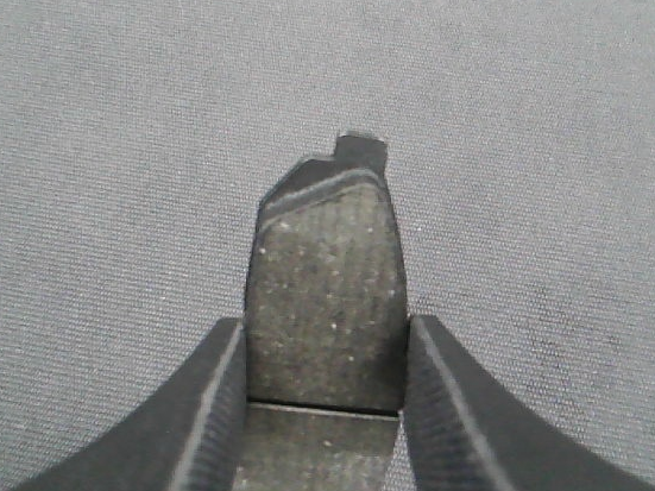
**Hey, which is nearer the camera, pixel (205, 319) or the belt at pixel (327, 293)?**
belt at pixel (327, 293)

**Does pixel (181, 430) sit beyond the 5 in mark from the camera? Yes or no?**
No.

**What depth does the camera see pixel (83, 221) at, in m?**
0.283

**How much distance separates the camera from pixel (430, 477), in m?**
0.106

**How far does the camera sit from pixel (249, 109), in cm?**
30.5

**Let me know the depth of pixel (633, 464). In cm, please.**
24.6

